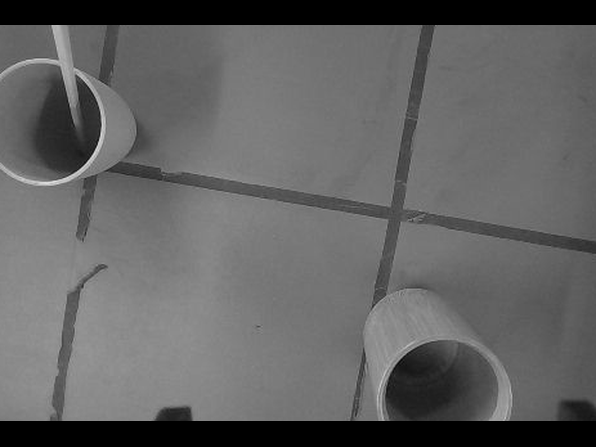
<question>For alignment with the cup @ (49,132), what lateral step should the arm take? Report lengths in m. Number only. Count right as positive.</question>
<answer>-0.220</answer>
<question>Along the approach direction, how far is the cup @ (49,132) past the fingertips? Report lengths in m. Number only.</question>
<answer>0.296</answer>
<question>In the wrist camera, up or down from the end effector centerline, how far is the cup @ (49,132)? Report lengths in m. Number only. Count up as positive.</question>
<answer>0.077</answer>
